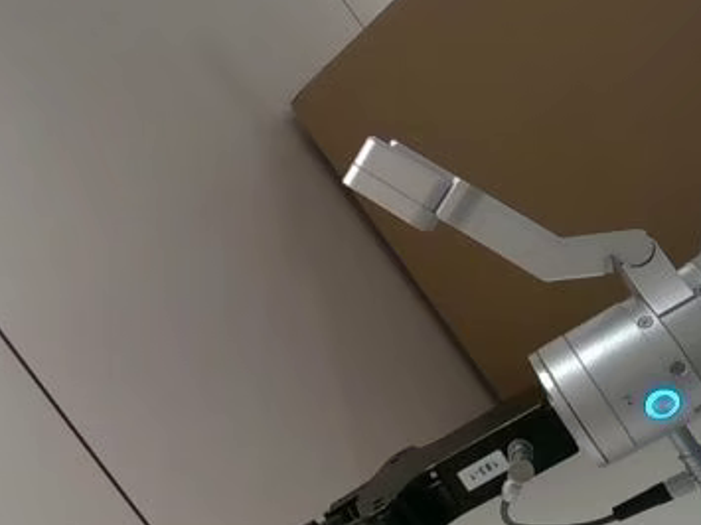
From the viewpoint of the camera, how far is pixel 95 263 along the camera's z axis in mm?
682

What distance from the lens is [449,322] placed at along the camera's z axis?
3.389 feet

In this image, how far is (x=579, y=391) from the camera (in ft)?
1.05

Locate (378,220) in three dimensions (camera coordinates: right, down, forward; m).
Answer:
(0.033, -0.054, 1.035)

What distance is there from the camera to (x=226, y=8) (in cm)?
102.5

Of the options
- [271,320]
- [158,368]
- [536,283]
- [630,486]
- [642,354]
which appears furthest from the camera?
[536,283]

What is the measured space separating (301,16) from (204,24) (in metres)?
0.23

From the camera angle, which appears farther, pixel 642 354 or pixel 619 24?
pixel 619 24

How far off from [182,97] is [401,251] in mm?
341

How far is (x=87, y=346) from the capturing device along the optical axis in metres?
0.64

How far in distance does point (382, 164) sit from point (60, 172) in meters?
0.46

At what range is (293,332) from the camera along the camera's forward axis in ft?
2.77

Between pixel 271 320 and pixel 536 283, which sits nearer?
pixel 271 320

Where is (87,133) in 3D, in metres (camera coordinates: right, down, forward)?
(-0.256, -0.126, 0.745)

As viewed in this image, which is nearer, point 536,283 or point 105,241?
point 105,241

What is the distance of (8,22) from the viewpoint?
2.398 feet

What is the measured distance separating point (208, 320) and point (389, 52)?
0.40 m

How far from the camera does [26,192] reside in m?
0.66

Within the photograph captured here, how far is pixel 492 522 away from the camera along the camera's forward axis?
0.80 metres

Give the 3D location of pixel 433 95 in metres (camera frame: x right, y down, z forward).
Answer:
(0.092, -0.190, 0.935)

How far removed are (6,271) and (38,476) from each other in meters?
0.17

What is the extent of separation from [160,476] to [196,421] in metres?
0.07

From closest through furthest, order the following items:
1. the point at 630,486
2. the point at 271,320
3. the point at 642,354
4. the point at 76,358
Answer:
the point at 642,354
the point at 76,358
the point at 630,486
the point at 271,320
